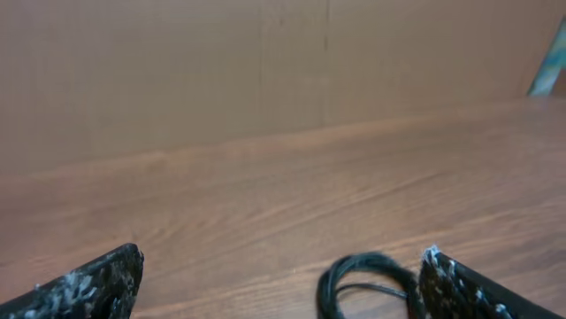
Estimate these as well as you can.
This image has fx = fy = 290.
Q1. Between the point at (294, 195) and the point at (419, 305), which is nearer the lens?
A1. The point at (419, 305).

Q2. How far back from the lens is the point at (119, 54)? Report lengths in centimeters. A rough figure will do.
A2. 51 cm.

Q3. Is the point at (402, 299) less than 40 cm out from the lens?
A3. Yep.

